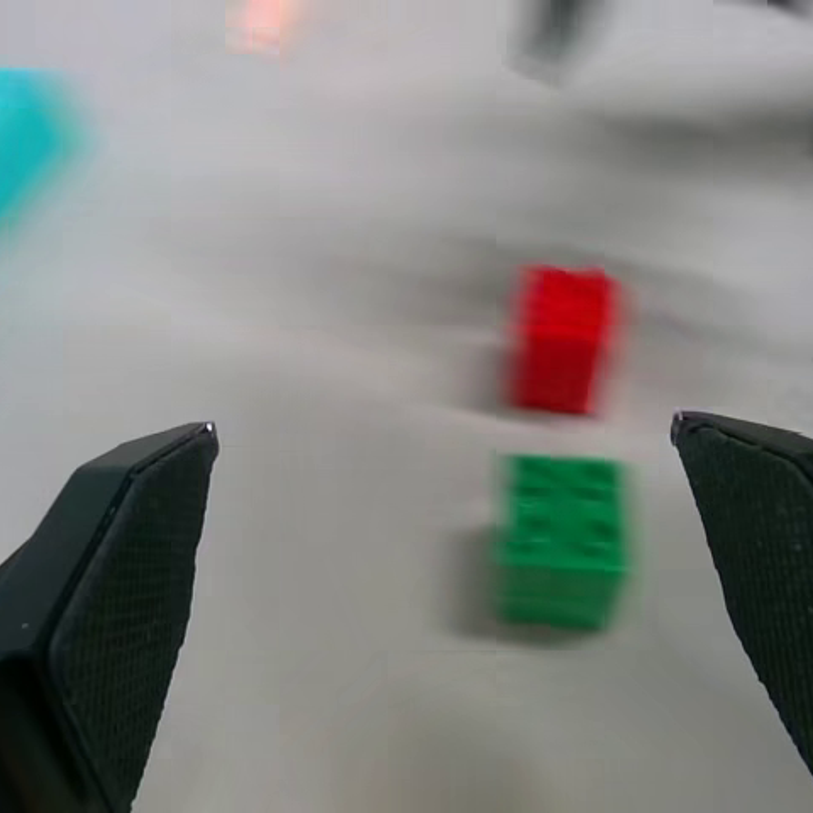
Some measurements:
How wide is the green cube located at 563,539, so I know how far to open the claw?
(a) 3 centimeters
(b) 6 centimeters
a
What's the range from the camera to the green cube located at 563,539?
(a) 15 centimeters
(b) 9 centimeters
a
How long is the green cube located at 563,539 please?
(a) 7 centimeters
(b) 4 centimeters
b
